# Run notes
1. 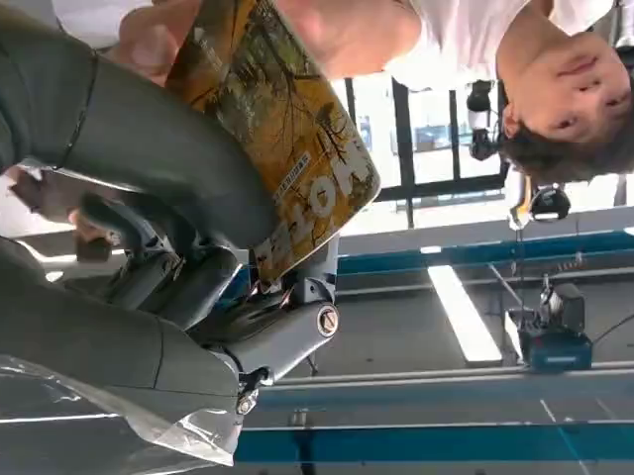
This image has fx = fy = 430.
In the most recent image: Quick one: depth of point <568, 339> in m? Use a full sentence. Point <568, 339> lies at roughly 1.99 m from the camera.
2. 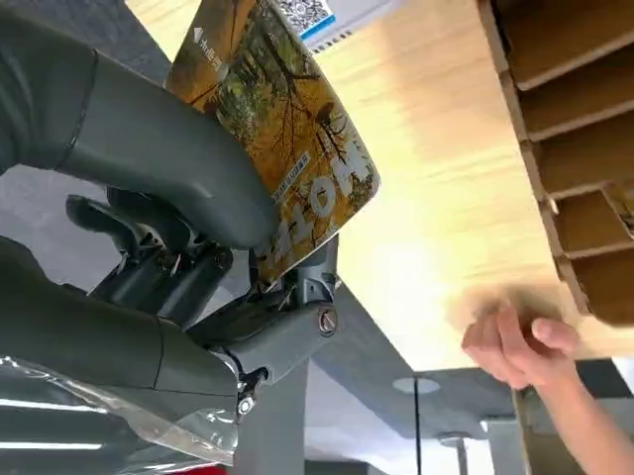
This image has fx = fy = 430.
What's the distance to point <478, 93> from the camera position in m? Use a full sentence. Looking through the camera, point <478, 93> is about 0.26 m away.
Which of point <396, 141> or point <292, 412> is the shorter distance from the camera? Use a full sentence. For point <396, 141> versus point <292, 412>, closer to the camera is point <396, 141>.
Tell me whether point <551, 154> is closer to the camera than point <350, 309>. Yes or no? Yes.
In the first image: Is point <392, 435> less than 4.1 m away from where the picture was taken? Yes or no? Yes.
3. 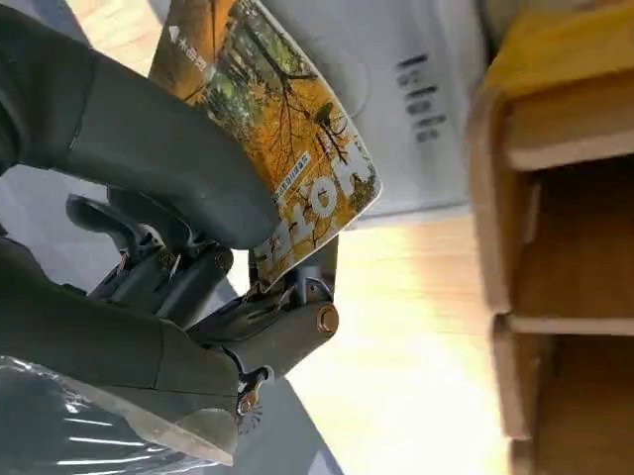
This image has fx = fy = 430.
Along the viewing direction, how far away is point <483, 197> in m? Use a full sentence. The scene depth at point <483, 197> is 0.07 m.
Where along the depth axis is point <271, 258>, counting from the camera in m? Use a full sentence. Point <271, 258> has a depth from the camera of 0.12 m.
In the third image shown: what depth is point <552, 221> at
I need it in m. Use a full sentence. The camera sees point <552, 221> at a depth of 0.09 m.
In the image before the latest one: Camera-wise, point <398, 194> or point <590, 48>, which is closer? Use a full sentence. Of point <398, 194> and point <590, 48>, the camera is closer to point <590, 48>.
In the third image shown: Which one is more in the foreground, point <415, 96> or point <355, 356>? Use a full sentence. When point <415, 96> and point <355, 356> are compared by distance to the camera, the closer is point <415, 96>.
